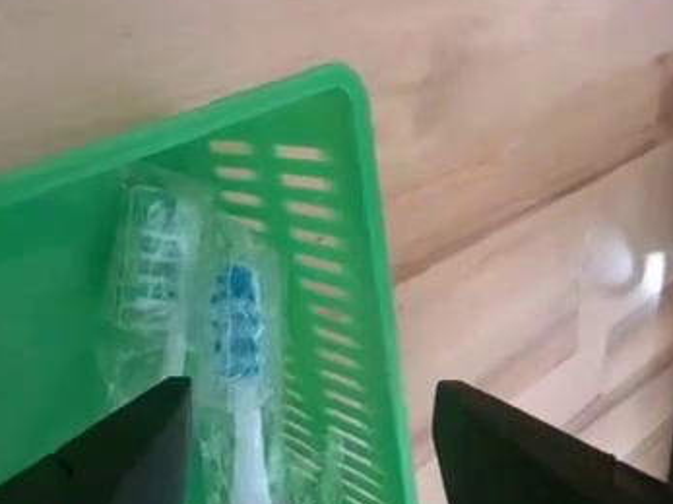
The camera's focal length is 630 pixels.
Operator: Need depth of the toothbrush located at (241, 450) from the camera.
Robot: 0.150 metres
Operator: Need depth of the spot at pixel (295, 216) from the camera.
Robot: 0.153 metres
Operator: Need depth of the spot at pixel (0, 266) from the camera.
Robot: 0.140 metres
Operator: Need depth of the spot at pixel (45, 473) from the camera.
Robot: 0.064 metres
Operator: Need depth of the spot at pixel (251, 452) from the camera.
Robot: 0.151 metres
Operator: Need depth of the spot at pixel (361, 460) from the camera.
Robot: 0.179 metres
